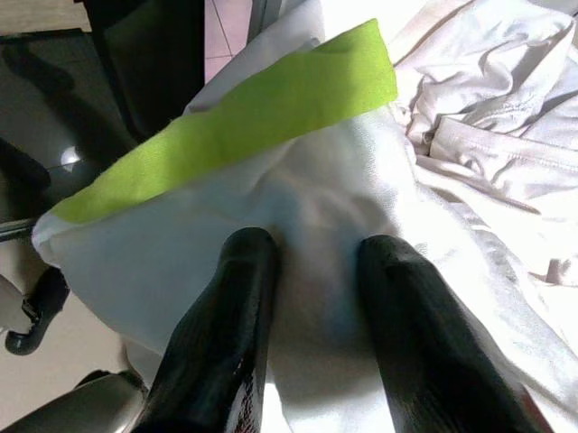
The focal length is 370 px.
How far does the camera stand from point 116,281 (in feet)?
0.429

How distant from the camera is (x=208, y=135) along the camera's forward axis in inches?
4.97

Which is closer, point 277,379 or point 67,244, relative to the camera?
point 277,379

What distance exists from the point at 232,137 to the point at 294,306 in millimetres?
61

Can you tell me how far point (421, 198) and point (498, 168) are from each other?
107mm

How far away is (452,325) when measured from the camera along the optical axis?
0.206ft

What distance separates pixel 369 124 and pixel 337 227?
0.114ft

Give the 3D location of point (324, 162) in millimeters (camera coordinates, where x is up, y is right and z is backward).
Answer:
(15, 11, -112)

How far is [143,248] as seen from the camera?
0.426 feet

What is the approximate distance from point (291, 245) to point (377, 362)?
0.124ft

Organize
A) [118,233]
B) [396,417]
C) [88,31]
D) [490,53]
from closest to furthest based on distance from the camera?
1. [396,417]
2. [118,233]
3. [490,53]
4. [88,31]

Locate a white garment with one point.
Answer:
(307, 198)

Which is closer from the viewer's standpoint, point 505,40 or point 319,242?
point 319,242

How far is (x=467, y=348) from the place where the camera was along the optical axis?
6.0 centimetres

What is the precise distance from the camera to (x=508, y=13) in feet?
0.714

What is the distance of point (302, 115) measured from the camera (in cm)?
11.5

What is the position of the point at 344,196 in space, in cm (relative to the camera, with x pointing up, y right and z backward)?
(0.5, 1.7, -10.9)

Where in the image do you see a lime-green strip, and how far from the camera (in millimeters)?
(234, 114), 124 millimeters

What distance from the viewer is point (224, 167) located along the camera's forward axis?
125 millimetres
